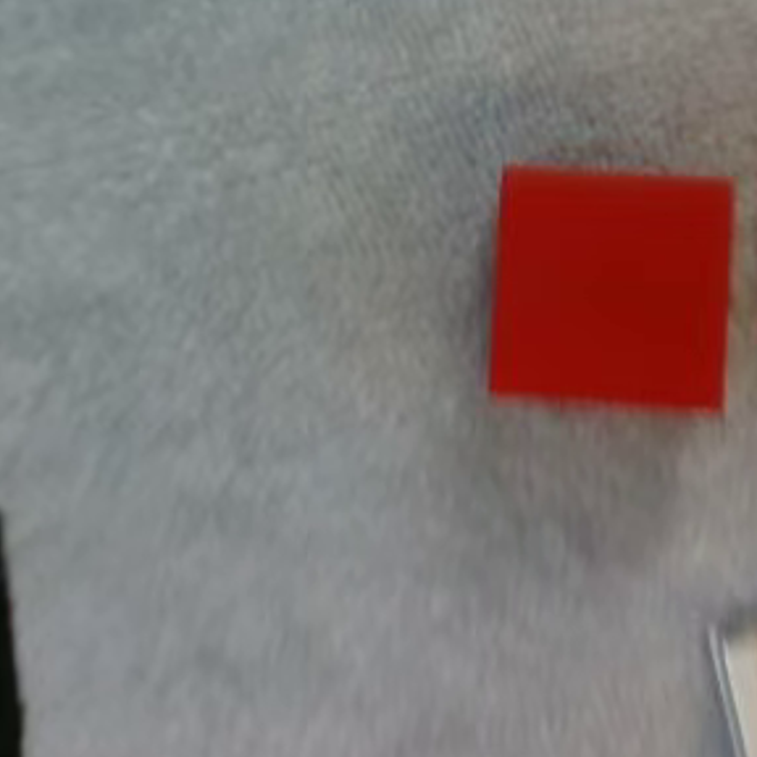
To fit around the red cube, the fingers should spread 0.040 m.
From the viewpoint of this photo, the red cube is 0.271 m away.
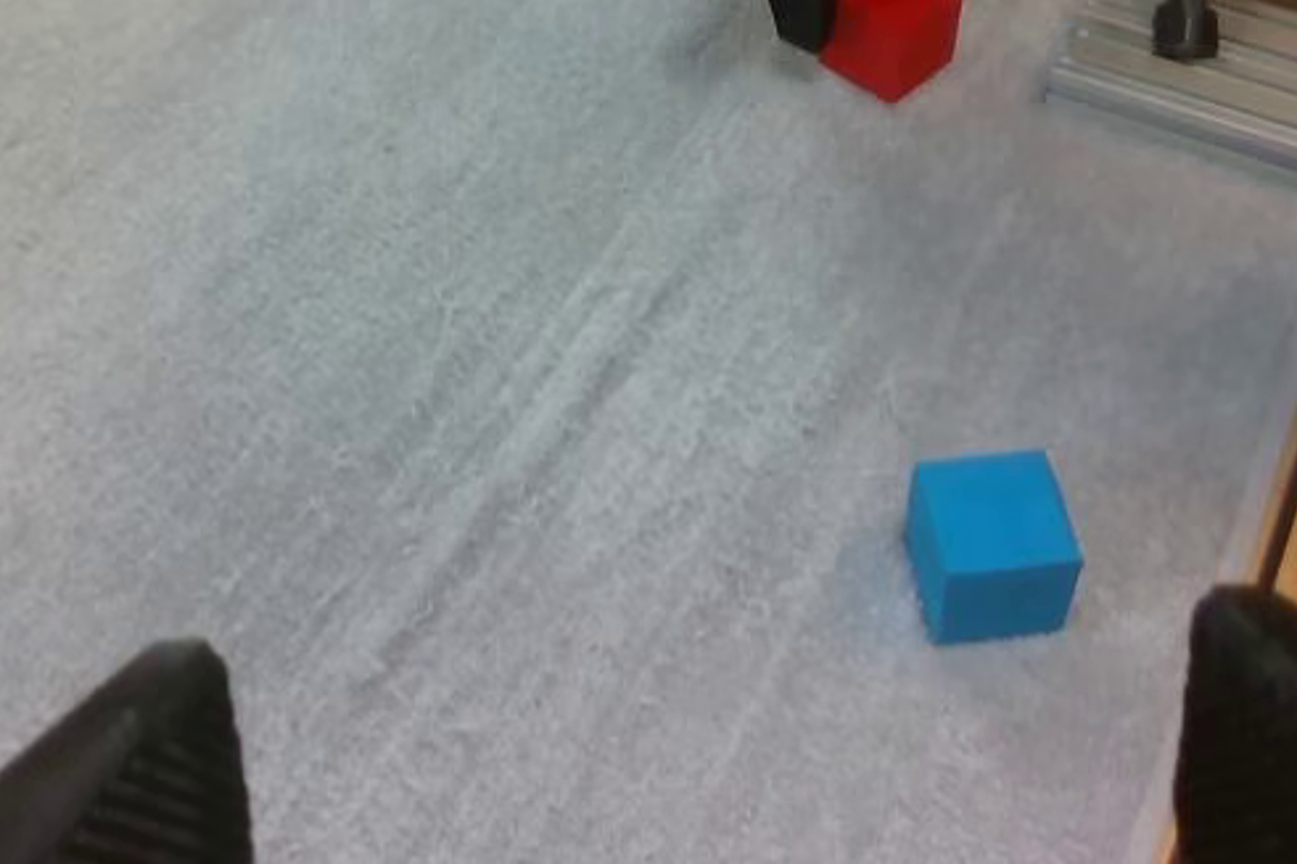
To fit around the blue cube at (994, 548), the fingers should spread 0.047 m.
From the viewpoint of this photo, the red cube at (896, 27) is 0.551 m away.
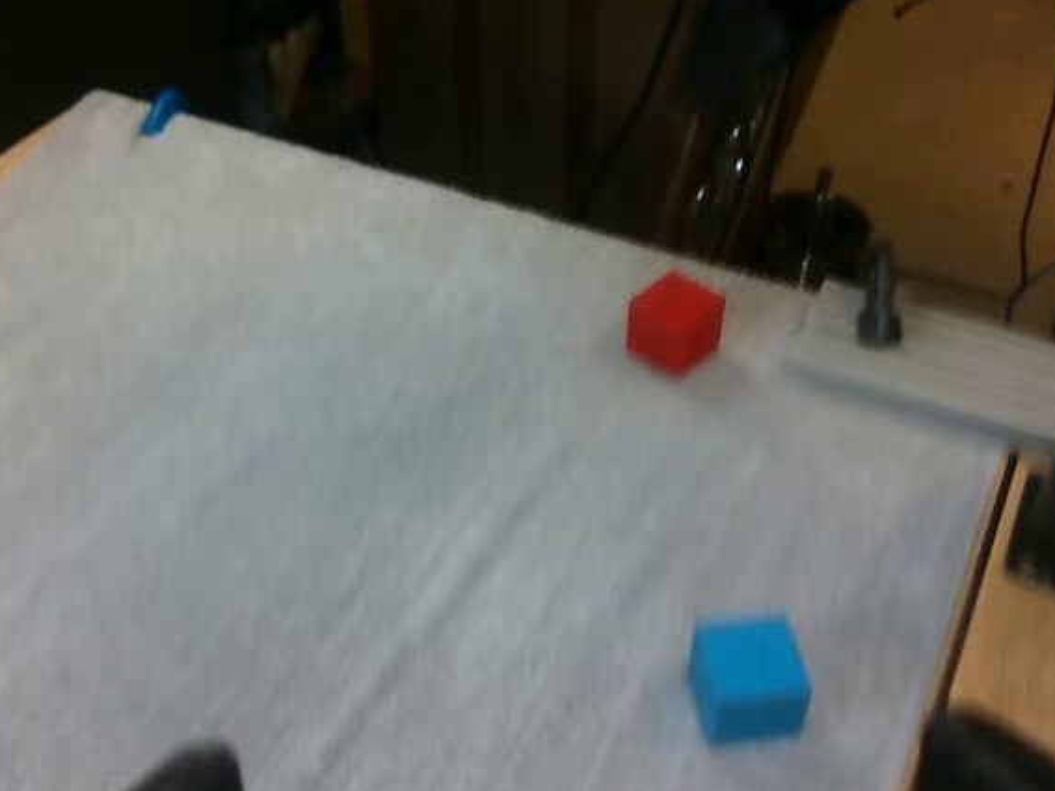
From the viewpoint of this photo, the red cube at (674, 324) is 0.550 m away.
